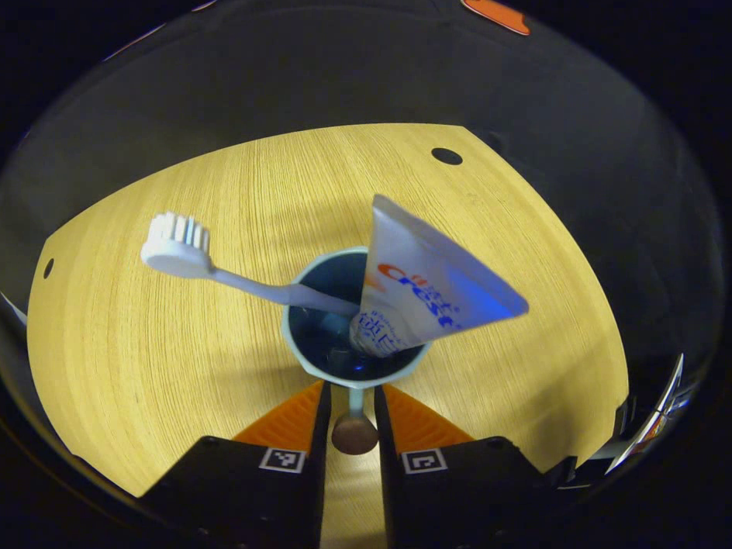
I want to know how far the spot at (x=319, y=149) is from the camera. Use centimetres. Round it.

37 cm.

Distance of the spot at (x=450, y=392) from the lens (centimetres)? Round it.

21 cm.

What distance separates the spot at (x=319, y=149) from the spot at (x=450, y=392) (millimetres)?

436 mm.

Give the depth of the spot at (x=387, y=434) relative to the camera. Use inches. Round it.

4 in.

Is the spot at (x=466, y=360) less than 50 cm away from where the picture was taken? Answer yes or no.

Yes.

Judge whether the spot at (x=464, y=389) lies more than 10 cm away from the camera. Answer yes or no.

Yes.

